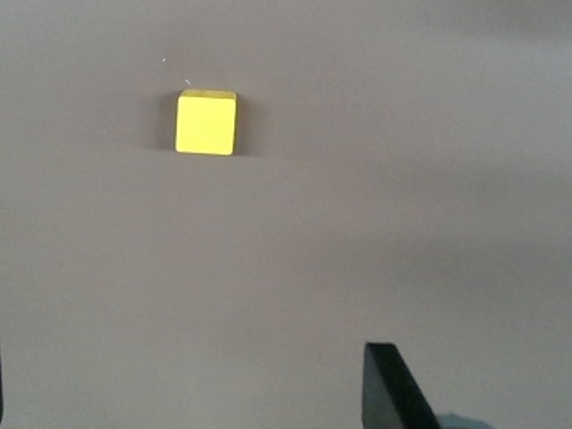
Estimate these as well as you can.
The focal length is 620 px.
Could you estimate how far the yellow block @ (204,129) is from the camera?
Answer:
About 21.0 inches
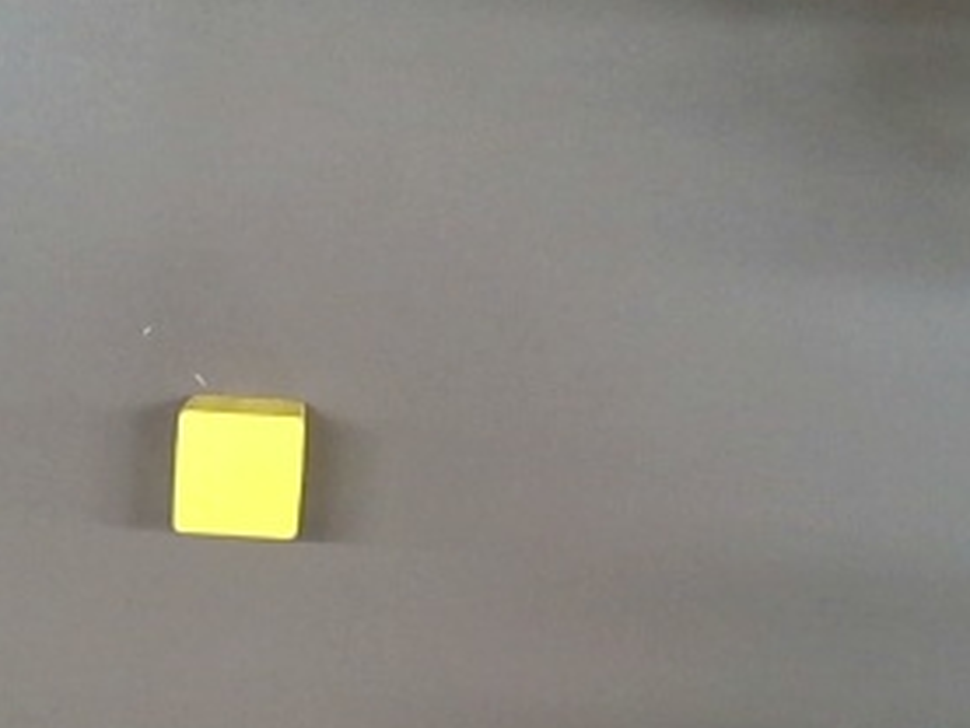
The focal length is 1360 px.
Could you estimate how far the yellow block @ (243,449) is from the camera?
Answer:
About 20.9 inches
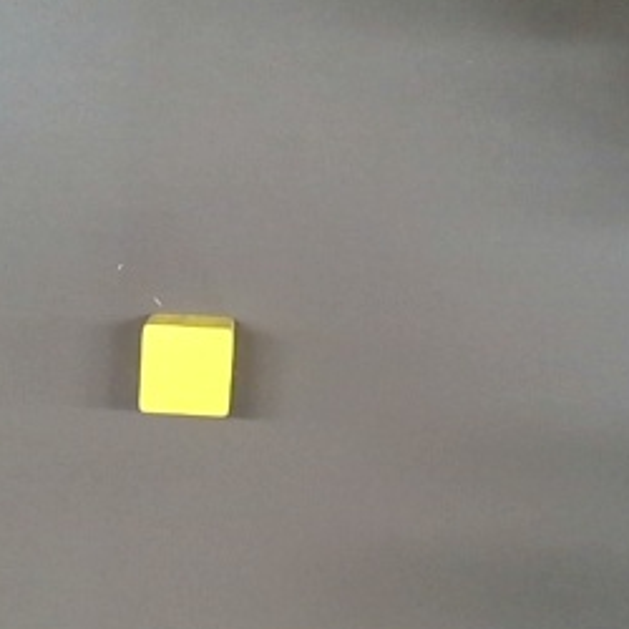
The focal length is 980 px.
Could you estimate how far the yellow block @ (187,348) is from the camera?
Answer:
About 20.8 inches
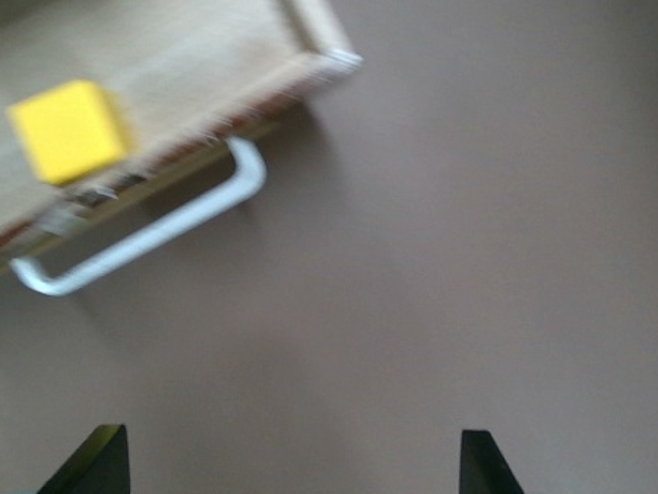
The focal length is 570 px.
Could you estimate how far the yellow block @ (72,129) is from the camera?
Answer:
About 13.1 inches
